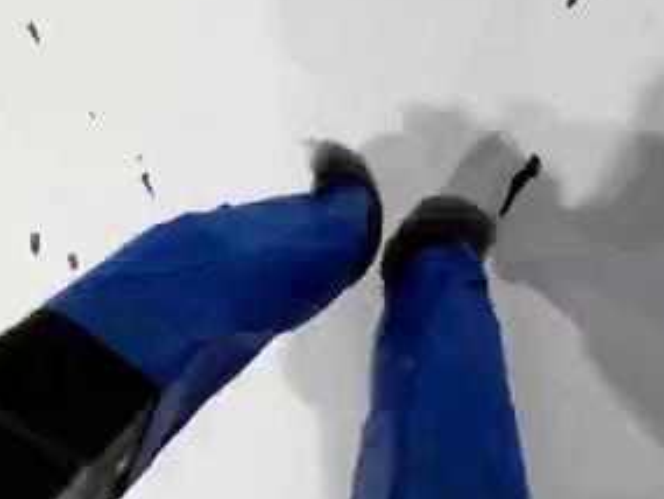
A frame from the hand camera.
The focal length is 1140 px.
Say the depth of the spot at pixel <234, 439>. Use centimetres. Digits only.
21.3

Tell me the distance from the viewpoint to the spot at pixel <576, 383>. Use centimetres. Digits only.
16.7

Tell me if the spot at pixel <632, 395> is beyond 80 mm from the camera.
yep

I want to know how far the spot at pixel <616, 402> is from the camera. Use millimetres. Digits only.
164

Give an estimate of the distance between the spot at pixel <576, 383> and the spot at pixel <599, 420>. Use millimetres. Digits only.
7

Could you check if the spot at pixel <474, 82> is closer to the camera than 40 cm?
yep

